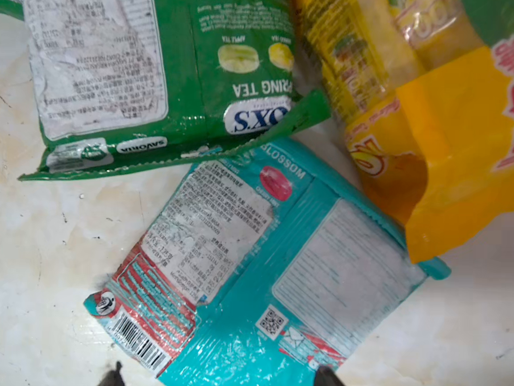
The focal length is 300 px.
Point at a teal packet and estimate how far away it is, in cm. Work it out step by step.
Position in the image: (267, 270)
Opposite edges: (165, 384), (352, 186)
Span in the image = √((352 − 165)² + (384 − 186)²) = 272 px
True span ≈ 13.1 cm
Distance = focal length × true span / span in the image = 300 × 13.1 / 272 = 14.4 cm
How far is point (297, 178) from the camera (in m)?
0.146
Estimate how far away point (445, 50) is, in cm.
9.7
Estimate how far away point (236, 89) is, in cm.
12.8
